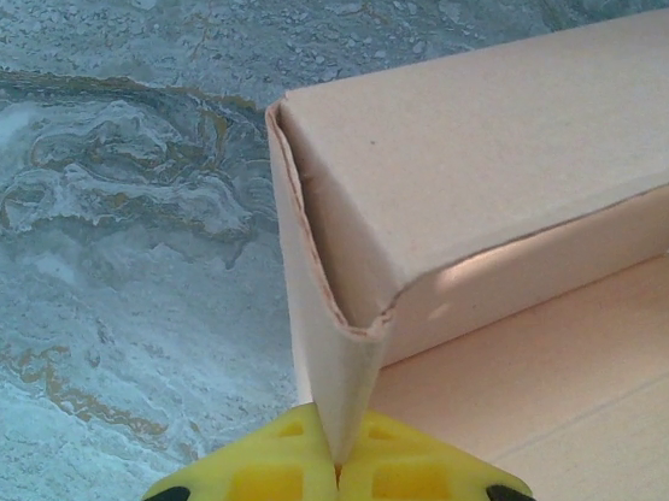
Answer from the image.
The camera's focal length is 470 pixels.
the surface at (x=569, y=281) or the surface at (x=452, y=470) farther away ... the surface at (x=569, y=281)
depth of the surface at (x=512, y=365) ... 15 centimeters
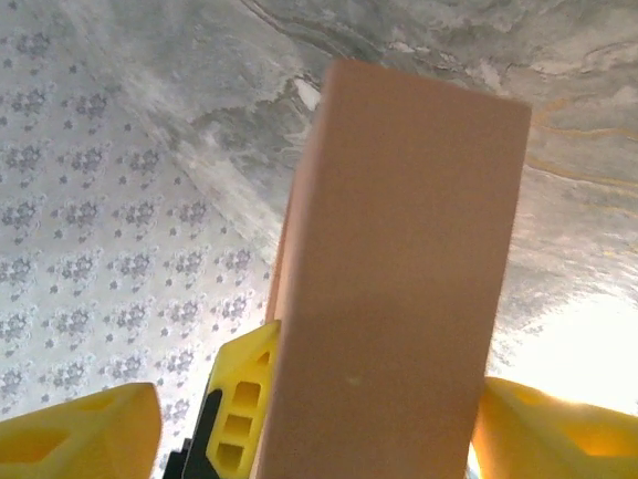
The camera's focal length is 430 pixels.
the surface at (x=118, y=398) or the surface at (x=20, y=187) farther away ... the surface at (x=20, y=187)
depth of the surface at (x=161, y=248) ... 72 centimeters
